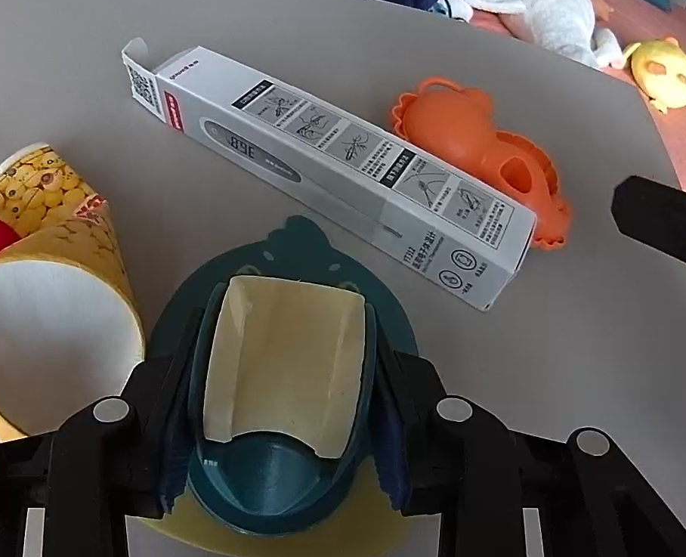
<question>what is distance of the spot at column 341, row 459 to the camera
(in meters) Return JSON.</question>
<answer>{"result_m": 0.087}</answer>
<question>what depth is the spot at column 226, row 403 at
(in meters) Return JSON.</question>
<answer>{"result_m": 0.085}</answer>
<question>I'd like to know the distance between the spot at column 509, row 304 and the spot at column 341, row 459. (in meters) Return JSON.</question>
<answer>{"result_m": 0.091}</answer>
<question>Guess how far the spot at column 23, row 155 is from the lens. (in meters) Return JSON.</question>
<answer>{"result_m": 0.127}</answer>
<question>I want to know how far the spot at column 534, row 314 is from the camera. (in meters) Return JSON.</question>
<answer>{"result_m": 0.153}</answer>
